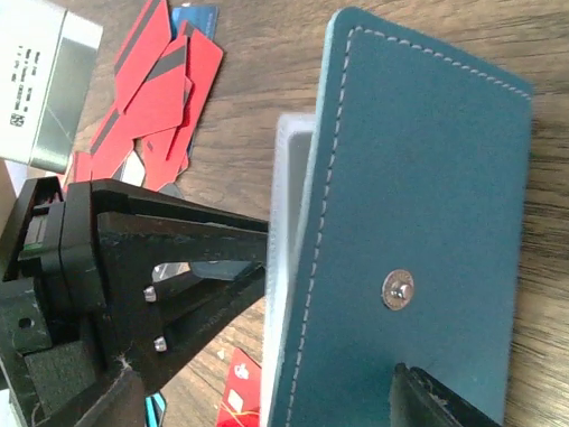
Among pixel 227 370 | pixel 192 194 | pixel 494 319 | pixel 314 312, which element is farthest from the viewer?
pixel 192 194

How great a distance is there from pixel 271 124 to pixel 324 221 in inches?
5.17

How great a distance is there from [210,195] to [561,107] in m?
0.170

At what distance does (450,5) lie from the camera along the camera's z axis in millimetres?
146

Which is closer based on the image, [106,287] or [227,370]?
[106,287]

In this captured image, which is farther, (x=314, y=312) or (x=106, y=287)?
(x=106, y=287)

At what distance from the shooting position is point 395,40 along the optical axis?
91mm

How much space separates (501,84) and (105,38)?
34.9cm

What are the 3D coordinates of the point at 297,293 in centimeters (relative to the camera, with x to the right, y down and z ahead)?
(0.2, 1.5, 8.4)

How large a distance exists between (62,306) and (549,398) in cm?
13.7

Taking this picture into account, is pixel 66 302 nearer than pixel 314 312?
No

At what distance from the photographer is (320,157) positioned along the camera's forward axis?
84mm

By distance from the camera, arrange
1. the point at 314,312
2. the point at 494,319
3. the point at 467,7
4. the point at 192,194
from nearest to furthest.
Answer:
the point at 314,312 → the point at 494,319 → the point at 467,7 → the point at 192,194

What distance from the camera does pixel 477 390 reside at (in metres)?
0.115

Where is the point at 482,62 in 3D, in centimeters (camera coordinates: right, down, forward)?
(4.6, -3.5, 10.6)

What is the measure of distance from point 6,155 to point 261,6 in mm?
151

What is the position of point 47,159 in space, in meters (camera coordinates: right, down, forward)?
(-0.062, -0.014, 0.110)

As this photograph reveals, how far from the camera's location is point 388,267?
0.311 feet

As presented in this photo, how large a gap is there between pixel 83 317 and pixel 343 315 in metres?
0.076

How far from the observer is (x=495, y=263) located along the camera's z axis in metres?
0.115

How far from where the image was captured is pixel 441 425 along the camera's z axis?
7.2 centimetres

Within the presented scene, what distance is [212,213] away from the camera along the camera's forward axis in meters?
0.175

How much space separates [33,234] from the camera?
12.7 centimetres
